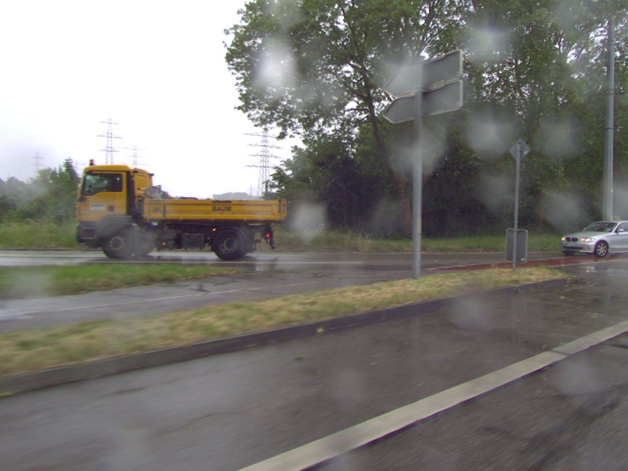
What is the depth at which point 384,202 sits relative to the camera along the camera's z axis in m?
25.1

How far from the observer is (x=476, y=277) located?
10153mm

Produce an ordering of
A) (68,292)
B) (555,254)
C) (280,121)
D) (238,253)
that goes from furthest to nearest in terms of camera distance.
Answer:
(280,121) → (555,254) → (238,253) → (68,292)

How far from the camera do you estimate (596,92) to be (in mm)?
27061

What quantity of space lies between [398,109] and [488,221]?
24.0 meters

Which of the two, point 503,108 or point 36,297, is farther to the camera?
point 503,108

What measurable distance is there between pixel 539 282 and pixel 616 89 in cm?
2135

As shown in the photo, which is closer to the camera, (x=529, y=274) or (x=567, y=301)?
(x=567, y=301)

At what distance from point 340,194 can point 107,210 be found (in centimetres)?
1236

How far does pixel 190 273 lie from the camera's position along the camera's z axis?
12.2m

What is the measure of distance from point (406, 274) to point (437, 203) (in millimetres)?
17558

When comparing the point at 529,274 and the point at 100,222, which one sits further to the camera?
the point at 100,222

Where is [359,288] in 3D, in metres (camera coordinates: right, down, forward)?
(0.83, 0.92, 8.94)

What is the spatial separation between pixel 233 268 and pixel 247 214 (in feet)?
10.3

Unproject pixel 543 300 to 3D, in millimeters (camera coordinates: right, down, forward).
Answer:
(4035, 1094, 8620)

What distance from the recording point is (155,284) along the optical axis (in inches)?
436

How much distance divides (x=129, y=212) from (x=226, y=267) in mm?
4872

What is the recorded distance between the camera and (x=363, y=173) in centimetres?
2572

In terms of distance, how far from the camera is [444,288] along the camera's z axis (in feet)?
28.5

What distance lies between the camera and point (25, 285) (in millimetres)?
8840

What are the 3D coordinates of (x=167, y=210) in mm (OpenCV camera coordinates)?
(-4717, -783, 16205)

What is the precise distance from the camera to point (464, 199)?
28157 mm

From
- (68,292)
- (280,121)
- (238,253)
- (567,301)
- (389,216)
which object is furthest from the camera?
(389,216)
